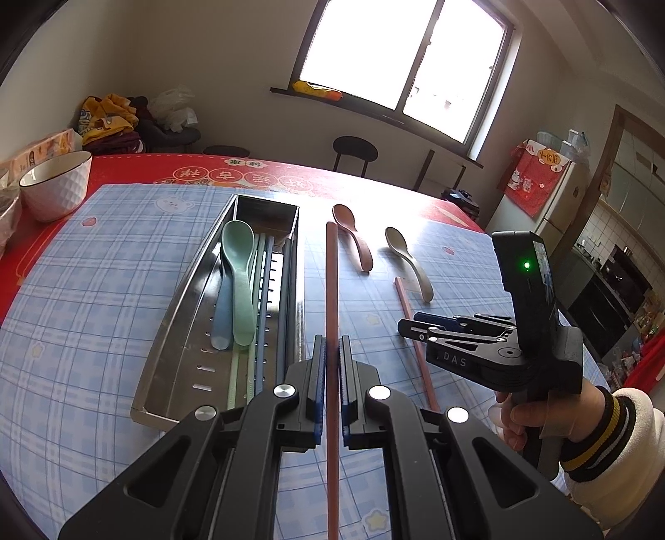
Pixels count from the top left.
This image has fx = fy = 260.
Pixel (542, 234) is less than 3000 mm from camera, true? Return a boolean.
true
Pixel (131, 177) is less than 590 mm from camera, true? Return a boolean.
true
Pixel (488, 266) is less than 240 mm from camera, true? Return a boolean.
false
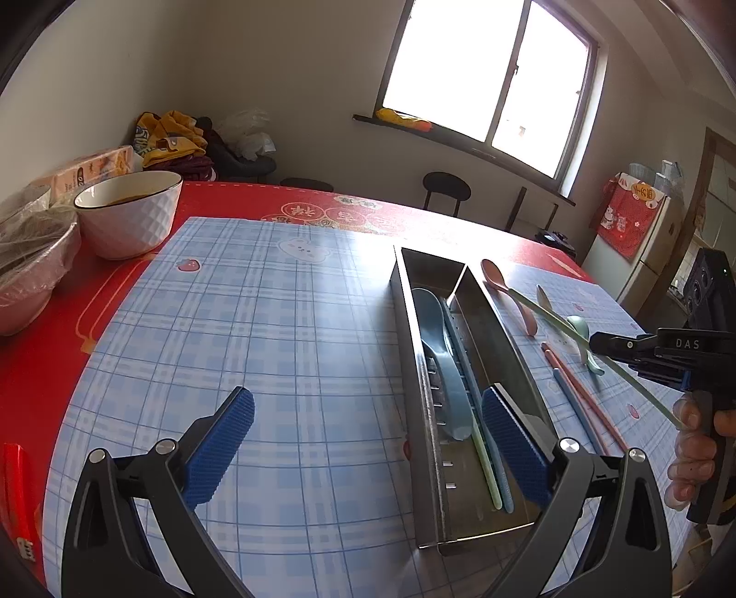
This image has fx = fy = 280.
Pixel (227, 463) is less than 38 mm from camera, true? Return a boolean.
false
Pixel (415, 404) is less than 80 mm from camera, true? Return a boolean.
false
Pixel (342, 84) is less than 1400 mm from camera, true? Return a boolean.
true
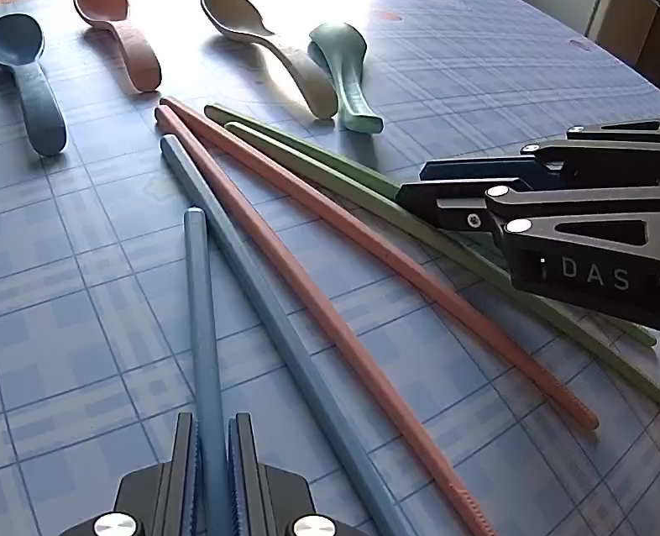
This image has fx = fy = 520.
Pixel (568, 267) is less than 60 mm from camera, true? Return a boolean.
false
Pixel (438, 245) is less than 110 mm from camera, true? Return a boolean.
false
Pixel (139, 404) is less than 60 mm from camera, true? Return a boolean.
false
